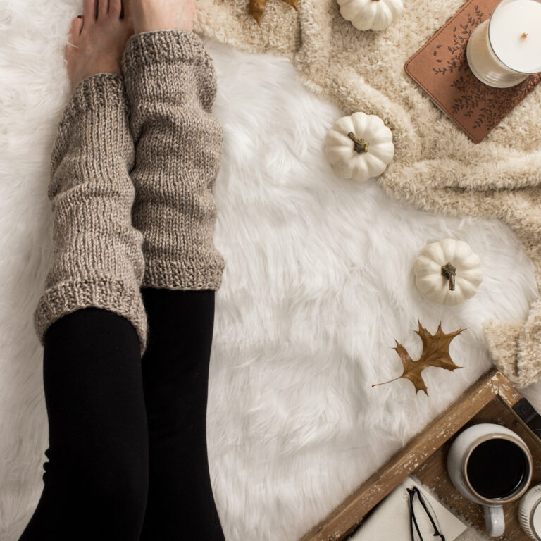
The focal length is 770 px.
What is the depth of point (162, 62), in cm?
87.6
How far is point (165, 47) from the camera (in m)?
0.875
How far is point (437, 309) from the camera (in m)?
0.933
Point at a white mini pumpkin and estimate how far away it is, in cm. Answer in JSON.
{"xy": [448, 272], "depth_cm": 89.6}
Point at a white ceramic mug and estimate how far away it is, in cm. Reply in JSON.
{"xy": [464, 482], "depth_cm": 87.1}
